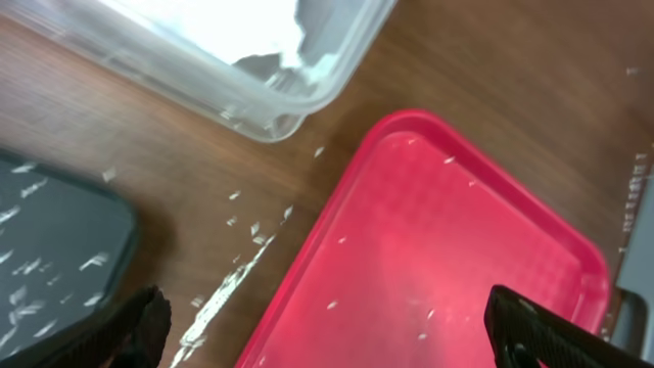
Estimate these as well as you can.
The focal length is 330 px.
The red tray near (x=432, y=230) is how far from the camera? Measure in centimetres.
26.7 cm
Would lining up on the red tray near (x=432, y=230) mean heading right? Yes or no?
yes
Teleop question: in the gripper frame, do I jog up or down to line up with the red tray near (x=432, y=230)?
down
